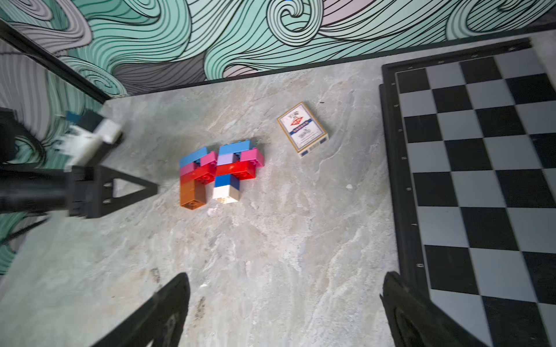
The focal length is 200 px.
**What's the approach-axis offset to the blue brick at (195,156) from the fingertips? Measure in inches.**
approx. 11.5 in

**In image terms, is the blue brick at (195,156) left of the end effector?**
yes

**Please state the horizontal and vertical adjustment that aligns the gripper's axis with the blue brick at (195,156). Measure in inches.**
6.9 in left; 2.3 in down

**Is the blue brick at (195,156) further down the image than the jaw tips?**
no

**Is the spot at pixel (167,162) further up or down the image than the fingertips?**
up

